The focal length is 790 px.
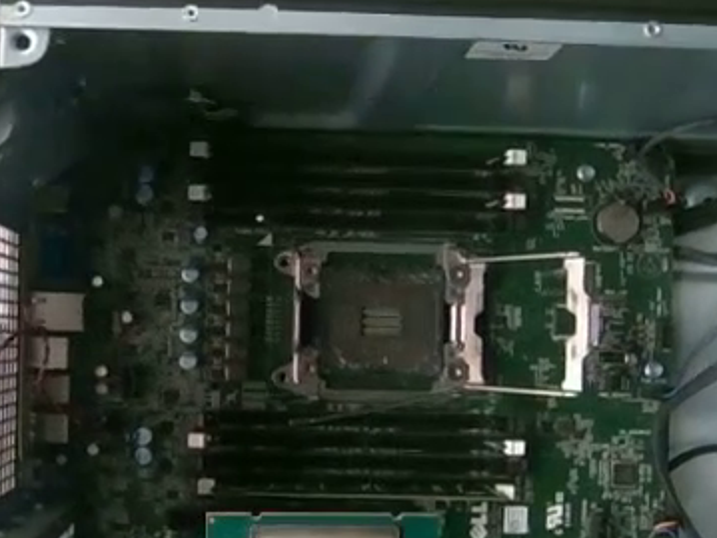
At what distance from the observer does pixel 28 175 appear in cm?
29.9

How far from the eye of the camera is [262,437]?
0.374 metres

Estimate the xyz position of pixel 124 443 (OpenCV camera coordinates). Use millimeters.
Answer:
(-113, 84, 368)

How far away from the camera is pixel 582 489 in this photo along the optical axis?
1.291 feet

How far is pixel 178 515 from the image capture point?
364 mm

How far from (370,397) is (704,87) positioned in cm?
19.3

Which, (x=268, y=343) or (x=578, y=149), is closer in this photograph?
(x=268, y=343)

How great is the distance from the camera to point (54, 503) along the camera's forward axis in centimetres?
34.5

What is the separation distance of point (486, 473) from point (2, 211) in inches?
9.82

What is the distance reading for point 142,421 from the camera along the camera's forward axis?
370 mm

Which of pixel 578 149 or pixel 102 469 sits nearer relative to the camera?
pixel 102 469

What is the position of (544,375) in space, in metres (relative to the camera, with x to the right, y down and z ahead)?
(0.090, 0.052, 0.396)

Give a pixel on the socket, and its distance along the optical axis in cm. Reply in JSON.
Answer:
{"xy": [368, 319], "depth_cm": 38.4}

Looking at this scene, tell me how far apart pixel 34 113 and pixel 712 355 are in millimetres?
344

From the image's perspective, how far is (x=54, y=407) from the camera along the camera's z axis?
1.152ft

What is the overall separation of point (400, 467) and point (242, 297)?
0.112 meters

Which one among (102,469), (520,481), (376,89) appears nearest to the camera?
(376,89)

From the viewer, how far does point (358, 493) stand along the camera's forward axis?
0.375m
